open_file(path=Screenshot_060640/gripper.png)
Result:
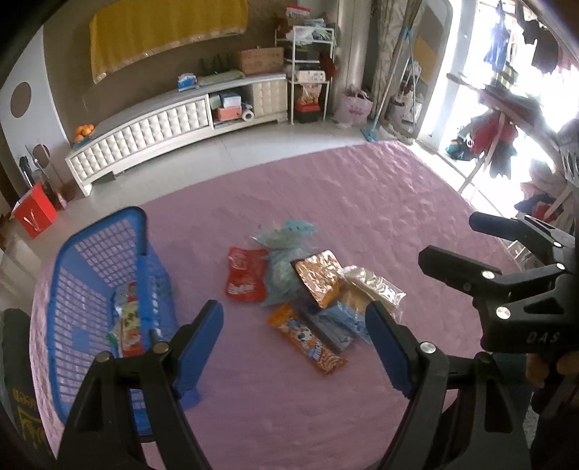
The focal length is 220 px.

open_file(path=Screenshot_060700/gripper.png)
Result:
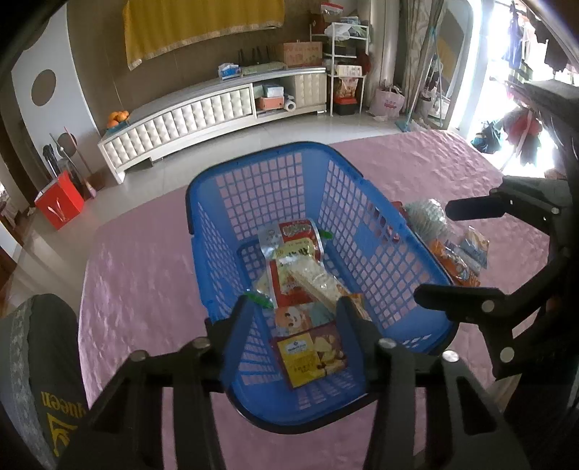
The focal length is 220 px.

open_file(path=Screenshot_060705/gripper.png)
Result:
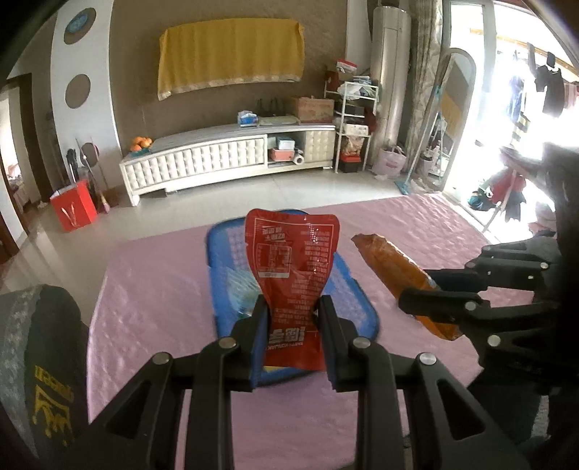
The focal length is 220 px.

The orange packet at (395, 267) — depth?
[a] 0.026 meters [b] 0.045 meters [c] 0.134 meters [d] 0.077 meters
c
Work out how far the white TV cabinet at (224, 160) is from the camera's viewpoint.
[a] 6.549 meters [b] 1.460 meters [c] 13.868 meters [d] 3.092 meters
b
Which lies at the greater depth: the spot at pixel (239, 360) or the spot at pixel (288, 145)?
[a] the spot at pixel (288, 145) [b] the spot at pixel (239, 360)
a
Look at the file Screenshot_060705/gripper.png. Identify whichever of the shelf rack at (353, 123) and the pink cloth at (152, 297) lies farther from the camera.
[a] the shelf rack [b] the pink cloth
a
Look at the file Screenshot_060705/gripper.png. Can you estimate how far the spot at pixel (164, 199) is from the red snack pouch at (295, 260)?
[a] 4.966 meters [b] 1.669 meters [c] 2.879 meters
b
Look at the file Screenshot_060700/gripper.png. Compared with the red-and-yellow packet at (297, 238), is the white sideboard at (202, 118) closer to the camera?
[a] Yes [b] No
b
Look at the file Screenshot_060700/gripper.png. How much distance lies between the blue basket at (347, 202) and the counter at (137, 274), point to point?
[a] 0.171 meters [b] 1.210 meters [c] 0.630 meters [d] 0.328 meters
d
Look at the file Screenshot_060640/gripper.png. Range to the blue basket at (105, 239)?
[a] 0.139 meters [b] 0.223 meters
b
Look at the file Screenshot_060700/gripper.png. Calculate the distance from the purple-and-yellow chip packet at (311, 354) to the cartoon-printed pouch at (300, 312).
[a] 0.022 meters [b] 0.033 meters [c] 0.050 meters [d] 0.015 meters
c
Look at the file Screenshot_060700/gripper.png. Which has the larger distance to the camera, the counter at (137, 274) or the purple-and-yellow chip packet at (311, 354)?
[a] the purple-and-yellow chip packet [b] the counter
b
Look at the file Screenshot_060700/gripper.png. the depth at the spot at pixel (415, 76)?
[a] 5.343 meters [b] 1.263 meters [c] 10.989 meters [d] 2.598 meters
b
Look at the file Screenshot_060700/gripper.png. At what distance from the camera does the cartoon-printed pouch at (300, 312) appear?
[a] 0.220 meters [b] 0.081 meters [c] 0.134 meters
a
